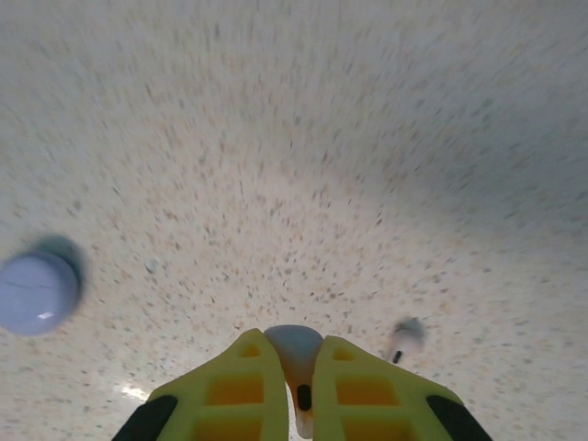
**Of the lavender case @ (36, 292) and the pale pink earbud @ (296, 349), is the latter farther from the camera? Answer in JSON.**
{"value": false}

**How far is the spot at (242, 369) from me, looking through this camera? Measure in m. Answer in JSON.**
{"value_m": 0.073}

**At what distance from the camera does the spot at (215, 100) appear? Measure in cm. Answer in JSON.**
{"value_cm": 22.3}

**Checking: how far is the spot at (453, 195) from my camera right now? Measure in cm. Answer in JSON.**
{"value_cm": 20.4}

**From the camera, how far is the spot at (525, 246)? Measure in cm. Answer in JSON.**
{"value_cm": 19.8}

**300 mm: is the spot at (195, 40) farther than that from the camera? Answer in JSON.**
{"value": false}

